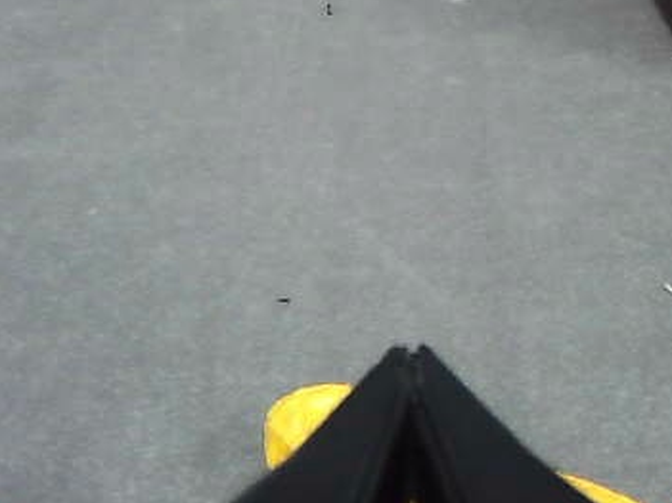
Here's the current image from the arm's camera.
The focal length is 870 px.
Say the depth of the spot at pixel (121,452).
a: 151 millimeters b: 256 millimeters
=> b
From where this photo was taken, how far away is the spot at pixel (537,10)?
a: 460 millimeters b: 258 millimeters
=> a
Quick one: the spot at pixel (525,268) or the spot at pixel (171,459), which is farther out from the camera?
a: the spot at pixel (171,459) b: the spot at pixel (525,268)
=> b
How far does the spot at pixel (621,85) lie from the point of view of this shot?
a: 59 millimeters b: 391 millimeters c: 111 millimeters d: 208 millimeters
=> b
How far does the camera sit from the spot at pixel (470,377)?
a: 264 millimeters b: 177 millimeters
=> a
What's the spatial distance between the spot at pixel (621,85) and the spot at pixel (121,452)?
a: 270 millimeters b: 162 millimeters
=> a
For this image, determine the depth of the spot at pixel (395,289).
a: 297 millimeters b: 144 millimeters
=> a
